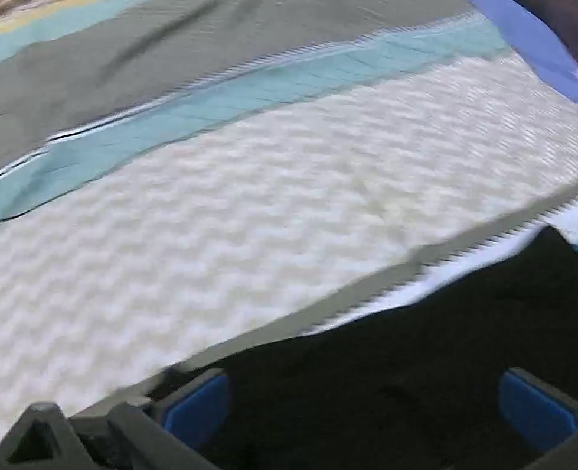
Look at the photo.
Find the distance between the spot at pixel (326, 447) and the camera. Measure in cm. Approximately 22.3 cm.
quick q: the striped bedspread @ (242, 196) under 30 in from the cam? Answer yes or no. Yes.
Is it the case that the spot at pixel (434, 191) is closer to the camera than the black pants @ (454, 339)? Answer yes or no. No.
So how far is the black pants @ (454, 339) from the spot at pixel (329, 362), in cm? They're about 8.1 cm apart.
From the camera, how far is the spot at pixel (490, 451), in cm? Around 20.6 cm.
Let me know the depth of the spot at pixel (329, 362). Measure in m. It's about 0.258 m away.
